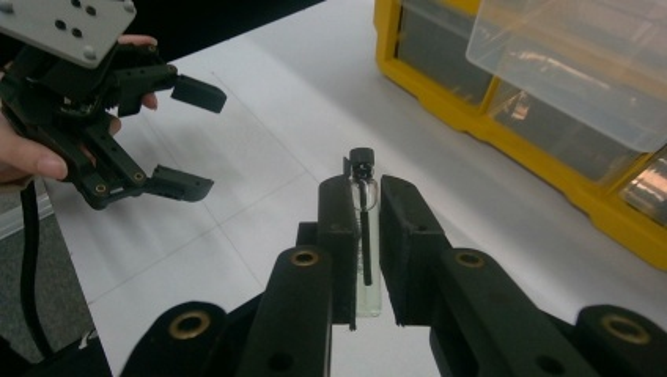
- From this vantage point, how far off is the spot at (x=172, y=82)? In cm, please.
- around 27.7 centimeters
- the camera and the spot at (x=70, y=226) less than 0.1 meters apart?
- no
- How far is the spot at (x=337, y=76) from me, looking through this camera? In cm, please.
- around 40.5 centimeters
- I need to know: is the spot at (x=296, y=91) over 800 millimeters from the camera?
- no
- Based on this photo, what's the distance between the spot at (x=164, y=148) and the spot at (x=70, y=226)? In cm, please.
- around 10.5 centimeters
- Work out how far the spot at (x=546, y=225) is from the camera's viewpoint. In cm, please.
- around 28.3 centimeters
